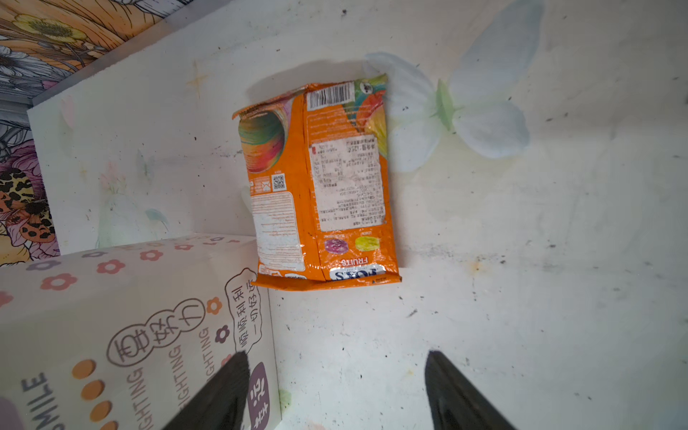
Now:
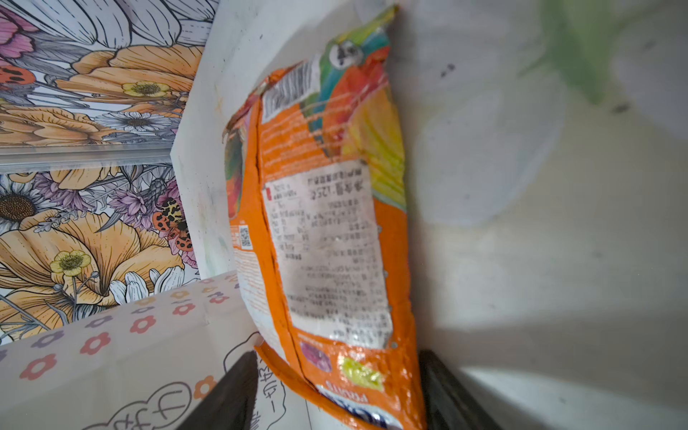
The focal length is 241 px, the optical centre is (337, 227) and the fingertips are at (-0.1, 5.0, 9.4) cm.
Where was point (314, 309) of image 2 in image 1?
[341, 213]
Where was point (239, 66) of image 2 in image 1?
[242, 60]
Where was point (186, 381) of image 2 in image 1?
[200, 298]
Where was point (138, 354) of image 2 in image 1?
[159, 274]
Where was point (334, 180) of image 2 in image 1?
[361, 143]
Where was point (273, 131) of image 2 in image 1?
[320, 116]
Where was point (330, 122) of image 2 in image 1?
[360, 116]
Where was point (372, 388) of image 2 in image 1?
[373, 249]
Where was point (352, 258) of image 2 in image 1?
[368, 180]
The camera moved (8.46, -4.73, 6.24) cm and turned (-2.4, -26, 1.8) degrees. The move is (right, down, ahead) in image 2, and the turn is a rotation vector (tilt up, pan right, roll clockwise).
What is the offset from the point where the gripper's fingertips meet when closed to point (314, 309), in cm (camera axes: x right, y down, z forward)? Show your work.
Match in image 1: (341, 213)
Lens distortion: small
Without the rotation = (341, 213) rotated by (2.4, 26, -1.8) degrees = (459, 198)
Parallax in x = 459 - 314 = 145 px
Pixels from centre = 459 - 337 = 122 px
Depth = (focal length * move right - pixels from centre * move ahead) / parallax = (241 * 8.46 - 122 * 6.24) / 145 = (2038.86 - 761.28) / 145 = 1277.58 / 145 = 8.8 cm
Right of the camera ≈ -0.8 cm
Down from the camera ≈ 2.8 cm
From the fingertips = (right, down, depth) - fingertips = (-0.8, 2.8, 8.8) - (-0.1, 5.0, 9.4) = (-0.7, -2.2, -0.6) cm
If I closed now, would that point be between the fingertips? no
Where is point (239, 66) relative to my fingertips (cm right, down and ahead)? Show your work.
Match in image 1: (242, 60)
Lens distortion: small
Without the rotation = (242, 60) rotated by (2.4, 26, -1.8) degrees = (350, 59)
Parallax in x = 350 - 239 = 111 px
Pixels from centre = 350 - 337 = 13 px
Depth = (focal length * move right - pixels from centre * move ahead) / parallax = (241 * 8.46 - 13 * 6.24) / 111 = (2038.86 - 81.12) / 111 = 1957.74 / 111 = 17.6 cm
Right of the camera ≈ -7.2 cm
Down from the camera ≈ -11.0 cm
From the fingertips = (right, down, depth) - fingertips = (-7.2, -11.0, 17.6) - (-0.1, 5.0, 9.4) = (-7.1, -16.0, 8.2) cm
If I closed now, would that point be between the fingertips? no
